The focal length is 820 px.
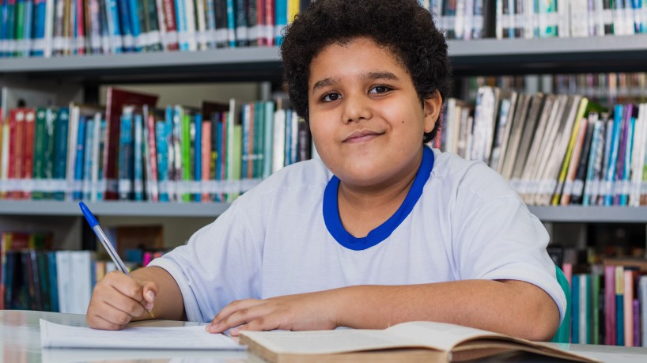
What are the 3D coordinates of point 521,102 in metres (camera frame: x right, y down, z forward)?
(0.47, -0.19, 1.96)

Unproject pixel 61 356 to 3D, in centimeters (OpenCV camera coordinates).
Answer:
(-28, 19, 89)

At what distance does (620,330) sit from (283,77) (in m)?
1.02

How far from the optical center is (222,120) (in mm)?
2193

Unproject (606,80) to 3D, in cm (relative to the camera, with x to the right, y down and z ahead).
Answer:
(148, -53, 430)

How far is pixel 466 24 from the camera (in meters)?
1.98

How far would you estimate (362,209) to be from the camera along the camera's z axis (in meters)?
1.43

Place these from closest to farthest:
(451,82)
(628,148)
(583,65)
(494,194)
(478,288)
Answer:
(478,288), (494,194), (451,82), (628,148), (583,65)

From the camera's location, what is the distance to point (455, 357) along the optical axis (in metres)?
0.85

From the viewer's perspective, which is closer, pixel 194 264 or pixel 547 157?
pixel 194 264

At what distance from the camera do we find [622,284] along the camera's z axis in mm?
1958

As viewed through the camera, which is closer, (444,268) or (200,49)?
(444,268)

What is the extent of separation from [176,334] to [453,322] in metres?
0.35

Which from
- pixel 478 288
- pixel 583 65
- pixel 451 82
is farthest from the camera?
pixel 583 65

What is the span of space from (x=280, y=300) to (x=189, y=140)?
1.22 metres

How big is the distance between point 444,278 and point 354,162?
0.24 metres

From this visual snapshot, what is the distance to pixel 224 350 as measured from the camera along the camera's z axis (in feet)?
3.00

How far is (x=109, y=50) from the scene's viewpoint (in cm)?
231

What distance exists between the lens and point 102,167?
2279 millimetres

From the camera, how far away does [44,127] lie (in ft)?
7.72

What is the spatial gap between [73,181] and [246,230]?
0.98 m

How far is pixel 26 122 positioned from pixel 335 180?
1241 mm

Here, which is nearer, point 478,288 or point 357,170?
point 478,288
